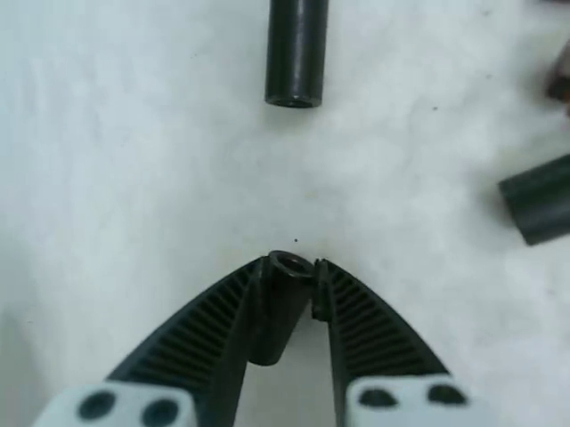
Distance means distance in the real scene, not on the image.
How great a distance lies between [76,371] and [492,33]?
22.3 cm

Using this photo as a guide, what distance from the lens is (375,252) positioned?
13.6cm

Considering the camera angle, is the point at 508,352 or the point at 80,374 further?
the point at 80,374

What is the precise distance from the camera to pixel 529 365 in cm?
11.7

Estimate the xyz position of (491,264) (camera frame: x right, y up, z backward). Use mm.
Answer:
(59, -15, -120)

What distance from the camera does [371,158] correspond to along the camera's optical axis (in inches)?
5.25

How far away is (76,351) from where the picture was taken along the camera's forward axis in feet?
0.643

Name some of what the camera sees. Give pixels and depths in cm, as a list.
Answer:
- black sleeve (278, 310): 12.7 cm

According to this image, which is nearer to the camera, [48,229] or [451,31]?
[451,31]

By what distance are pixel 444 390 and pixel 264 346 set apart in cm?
6.6

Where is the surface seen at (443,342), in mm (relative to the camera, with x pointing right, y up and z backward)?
(47, -40, -126)

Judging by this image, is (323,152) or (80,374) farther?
(80,374)

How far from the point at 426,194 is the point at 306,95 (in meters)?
0.049

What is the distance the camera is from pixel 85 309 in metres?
0.192

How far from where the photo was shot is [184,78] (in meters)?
0.163

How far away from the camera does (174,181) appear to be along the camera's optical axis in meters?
0.168

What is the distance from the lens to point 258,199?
151 mm
